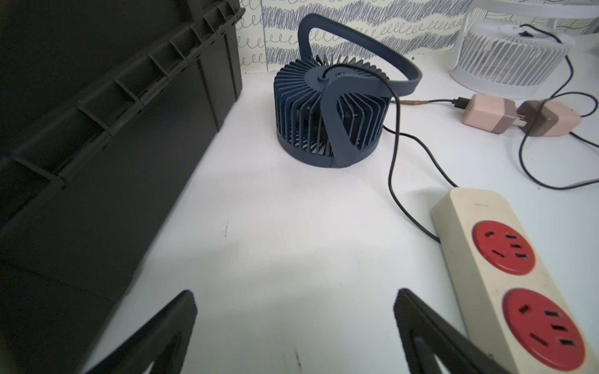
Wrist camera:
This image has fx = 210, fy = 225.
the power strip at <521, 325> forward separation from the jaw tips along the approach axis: 0.7 cm.
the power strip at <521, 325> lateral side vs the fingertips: Right.
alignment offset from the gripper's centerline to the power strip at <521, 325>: Right 12.4 cm; down 3.0 cm.
